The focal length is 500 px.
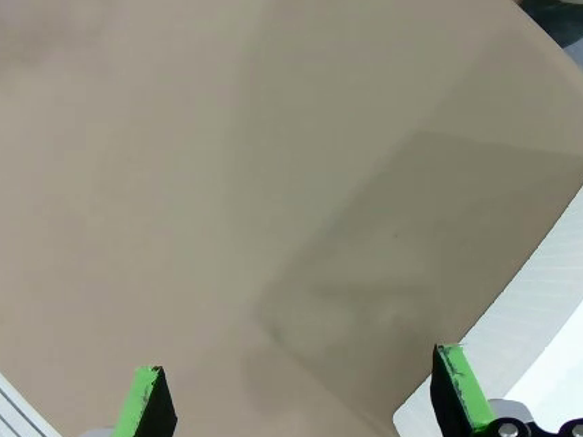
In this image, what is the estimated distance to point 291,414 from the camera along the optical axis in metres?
0.396

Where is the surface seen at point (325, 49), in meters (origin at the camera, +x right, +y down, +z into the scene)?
(0.029, -0.142, 0.404)

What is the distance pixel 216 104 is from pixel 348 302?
0.200 metres

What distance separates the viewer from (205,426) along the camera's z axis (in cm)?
40.6

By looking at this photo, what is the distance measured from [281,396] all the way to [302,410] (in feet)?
0.068

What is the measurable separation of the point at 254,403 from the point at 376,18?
1.123 feet

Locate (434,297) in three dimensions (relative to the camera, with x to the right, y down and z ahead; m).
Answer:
(0.114, 0.063, 0.382)

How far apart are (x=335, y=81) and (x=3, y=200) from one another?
1.131 ft

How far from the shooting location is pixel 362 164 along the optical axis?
0.395 m

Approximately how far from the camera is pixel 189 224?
1.364 ft

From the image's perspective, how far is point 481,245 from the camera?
1.242 ft

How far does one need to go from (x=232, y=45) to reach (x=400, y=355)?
0.979 feet

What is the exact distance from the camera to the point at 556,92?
376 millimetres

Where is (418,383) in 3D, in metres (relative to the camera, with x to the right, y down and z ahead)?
(0.103, 0.134, 0.381)

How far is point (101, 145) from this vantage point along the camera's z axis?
1.419 feet

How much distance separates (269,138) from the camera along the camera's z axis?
1.338 ft

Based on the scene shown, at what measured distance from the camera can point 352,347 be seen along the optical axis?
0.391 meters

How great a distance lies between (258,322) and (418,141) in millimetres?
197
